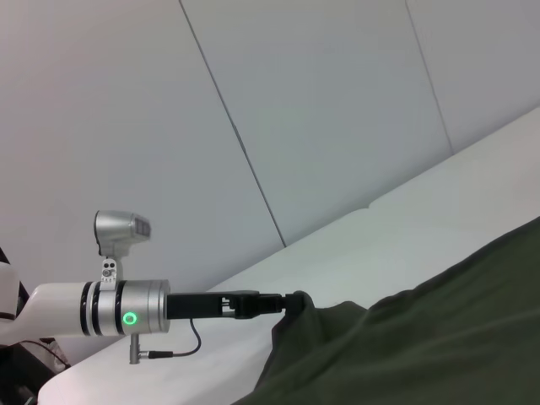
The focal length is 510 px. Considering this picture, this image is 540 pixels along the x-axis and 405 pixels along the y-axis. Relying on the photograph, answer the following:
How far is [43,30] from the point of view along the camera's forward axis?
0.723 m

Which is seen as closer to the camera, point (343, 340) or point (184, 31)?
point (343, 340)

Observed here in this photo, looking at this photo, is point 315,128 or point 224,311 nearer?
point 224,311

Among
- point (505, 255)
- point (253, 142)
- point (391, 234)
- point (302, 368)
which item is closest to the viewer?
point (302, 368)

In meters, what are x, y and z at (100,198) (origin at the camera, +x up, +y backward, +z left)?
(0.010, -0.787, 0.266)

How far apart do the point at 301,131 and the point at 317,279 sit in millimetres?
294

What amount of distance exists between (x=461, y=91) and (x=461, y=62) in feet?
0.181

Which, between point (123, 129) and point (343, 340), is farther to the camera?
point (123, 129)

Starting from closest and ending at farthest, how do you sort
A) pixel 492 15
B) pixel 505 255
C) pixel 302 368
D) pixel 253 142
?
pixel 302 368
pixel 505 255
pixel 253 142
pixel 492 15

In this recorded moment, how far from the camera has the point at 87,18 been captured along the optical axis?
29.16 inches

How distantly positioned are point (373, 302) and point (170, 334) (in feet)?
1.030

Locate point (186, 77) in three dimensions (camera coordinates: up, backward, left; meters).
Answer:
(0.201, -0.805, 0.138)

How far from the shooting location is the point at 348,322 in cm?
55.9

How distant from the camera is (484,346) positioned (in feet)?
1.428

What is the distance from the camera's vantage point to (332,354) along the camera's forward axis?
19.39 inches

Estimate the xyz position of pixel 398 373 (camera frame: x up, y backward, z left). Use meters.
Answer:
(-0.145, -0.442, -0.106)

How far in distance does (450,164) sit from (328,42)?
311mm

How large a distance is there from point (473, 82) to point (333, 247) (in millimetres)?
476

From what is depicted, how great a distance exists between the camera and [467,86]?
1.004m

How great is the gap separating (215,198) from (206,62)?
0.219 m

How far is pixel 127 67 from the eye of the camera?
0.771 metres

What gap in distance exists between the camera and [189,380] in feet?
1.954

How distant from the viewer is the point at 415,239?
27.63 inches
